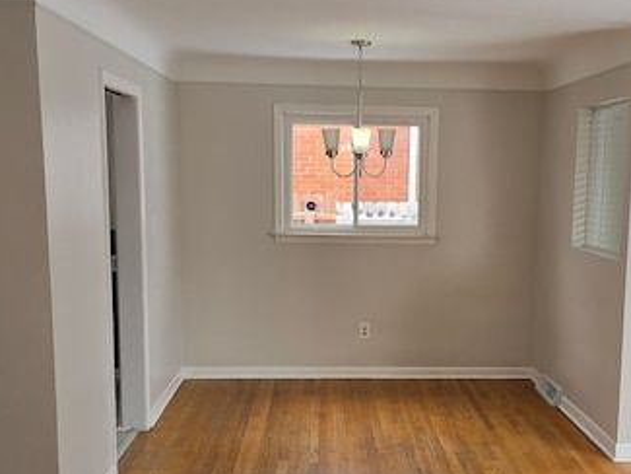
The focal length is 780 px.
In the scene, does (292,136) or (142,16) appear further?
(292,136)

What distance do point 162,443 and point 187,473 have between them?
1.69 feet

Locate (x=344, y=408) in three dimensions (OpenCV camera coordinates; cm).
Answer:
(20, 119, 534)

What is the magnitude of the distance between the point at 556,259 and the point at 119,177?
301 centimetres

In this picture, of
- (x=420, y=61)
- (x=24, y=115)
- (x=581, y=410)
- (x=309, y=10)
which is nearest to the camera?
(x=24, y=115)

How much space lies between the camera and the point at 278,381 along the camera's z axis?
606 centimetres

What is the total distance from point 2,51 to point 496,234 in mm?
3894

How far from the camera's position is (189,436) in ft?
15.8

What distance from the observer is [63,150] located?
3441mm

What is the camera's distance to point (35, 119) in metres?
3.20

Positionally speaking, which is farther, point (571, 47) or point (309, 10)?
point (571, 47)

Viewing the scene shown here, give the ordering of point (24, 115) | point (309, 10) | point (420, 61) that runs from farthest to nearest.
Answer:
point (420, 61), point (309, 10), point (24, 115)

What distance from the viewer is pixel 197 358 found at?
242 inches

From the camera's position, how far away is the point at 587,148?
5.08 m

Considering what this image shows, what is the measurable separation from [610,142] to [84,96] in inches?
122

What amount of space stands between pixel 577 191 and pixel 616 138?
0.51 meters

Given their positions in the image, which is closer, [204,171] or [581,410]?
[581,410]

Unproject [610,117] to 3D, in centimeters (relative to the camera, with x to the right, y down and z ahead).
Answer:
(186, -75, 483)

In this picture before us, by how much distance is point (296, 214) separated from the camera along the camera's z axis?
20.1 feet

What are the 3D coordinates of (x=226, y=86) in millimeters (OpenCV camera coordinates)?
(-644, -1103, 5994)

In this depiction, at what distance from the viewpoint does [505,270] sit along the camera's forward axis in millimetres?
6040

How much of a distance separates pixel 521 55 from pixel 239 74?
6.73 ft

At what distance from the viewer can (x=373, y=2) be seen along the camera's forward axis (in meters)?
3.75
